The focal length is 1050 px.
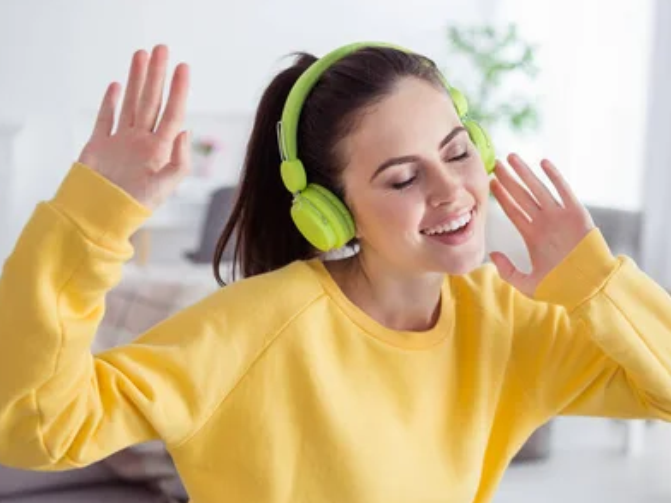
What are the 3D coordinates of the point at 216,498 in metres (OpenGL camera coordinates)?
(-0.12, -0.25, -1.08)

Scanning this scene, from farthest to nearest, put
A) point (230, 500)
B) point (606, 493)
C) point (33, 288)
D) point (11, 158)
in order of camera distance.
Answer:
point (11, 158), point (606, 493), point (230, 500), point (33, 288)

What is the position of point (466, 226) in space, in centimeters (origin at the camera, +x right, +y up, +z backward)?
(14, 3, -110)

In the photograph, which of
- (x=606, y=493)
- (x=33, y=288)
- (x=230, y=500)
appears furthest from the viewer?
(x=606, y=493)

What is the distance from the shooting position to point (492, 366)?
1.20 m

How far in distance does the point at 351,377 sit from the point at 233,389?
0.13 m

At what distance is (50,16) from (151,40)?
1.78ft

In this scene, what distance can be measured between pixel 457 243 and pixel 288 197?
255 millimetres

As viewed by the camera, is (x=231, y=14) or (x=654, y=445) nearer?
(x=654, y=445)

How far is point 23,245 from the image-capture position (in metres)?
0.90

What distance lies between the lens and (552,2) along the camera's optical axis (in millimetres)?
5568

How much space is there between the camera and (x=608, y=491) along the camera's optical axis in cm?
316

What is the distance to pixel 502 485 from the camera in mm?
3161

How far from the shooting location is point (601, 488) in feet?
10.4

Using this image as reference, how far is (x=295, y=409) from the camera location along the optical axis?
3.53ft

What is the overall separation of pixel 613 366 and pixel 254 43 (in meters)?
5.08

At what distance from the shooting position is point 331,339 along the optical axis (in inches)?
44.0

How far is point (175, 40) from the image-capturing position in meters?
5.88

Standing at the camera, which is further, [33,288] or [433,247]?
[433,247]

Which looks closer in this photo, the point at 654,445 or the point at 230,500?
the point at 230,500

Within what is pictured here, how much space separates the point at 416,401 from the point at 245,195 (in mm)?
325

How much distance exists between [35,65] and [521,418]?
4.95 m

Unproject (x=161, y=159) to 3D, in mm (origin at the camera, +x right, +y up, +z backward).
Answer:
(-151, 80, -930)
